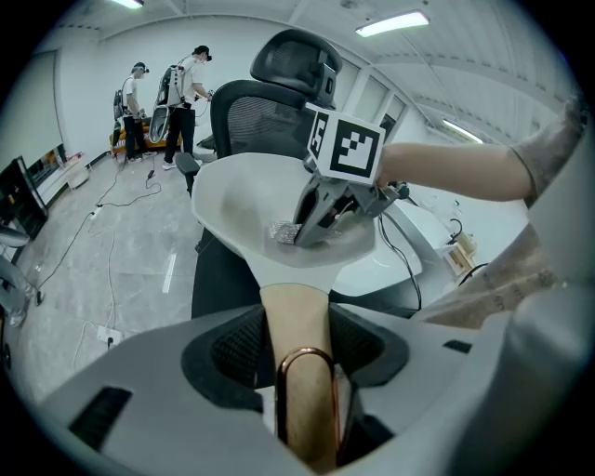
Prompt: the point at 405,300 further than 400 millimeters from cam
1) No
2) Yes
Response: 1)

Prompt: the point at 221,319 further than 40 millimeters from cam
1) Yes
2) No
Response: 1)

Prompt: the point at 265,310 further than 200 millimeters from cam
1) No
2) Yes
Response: 1)

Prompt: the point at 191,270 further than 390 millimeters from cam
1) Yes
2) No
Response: 1)

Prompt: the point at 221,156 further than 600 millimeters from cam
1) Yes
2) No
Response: 2)

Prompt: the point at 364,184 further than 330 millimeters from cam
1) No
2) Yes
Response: 1)

